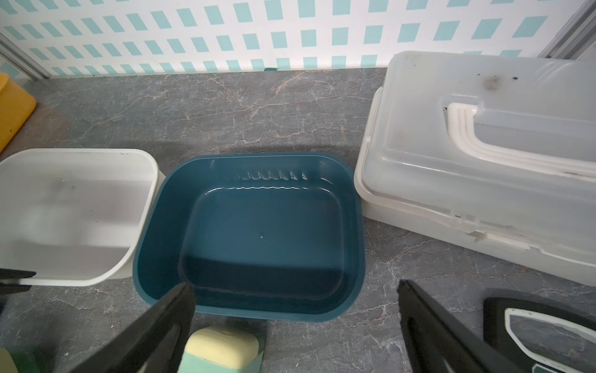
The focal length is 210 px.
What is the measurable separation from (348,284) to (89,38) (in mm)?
729

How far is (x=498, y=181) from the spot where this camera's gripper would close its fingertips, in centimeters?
16.9

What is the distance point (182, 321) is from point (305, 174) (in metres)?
0.210

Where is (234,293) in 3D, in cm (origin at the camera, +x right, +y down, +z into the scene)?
(-7.2, 12.8, 25.5)

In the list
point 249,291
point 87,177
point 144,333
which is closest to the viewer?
point 144,333

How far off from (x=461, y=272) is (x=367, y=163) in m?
0.169

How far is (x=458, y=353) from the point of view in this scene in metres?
0.062

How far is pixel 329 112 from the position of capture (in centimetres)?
36.6

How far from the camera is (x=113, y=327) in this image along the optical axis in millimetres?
262

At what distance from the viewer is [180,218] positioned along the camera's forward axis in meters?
0.287

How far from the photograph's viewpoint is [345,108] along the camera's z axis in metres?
0.365

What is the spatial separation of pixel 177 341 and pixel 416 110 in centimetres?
22.1

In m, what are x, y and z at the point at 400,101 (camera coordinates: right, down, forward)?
(0.099, -0.068, 0.192)

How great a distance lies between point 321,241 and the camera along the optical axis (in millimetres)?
267

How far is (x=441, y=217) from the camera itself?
19.2 centimetres

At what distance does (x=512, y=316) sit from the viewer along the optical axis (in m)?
0.205

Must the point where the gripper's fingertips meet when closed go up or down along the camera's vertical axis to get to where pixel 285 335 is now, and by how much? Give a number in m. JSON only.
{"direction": "down", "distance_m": 0.111}

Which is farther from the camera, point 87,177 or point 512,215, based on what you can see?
point 87,177

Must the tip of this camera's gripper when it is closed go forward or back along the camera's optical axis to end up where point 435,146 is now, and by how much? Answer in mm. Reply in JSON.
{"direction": "forward", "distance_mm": 72}

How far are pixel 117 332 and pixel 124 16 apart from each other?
0.539m

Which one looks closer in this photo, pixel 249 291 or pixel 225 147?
pixel 249 291

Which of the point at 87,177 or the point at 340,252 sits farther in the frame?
the point at 87,177

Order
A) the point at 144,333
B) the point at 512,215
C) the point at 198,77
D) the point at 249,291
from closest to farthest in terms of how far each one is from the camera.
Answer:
the point at 144,333 < the point at 512,215 < the point at 249,291 < the point at 198,77

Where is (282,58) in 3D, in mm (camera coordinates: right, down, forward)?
(-25, -246, 452)

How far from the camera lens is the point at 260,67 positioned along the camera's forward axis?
18.81 inches

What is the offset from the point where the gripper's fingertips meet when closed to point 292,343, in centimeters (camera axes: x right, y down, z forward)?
(-0.1, 11.6, 13.3)

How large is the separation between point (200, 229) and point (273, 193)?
11.5 centimetres
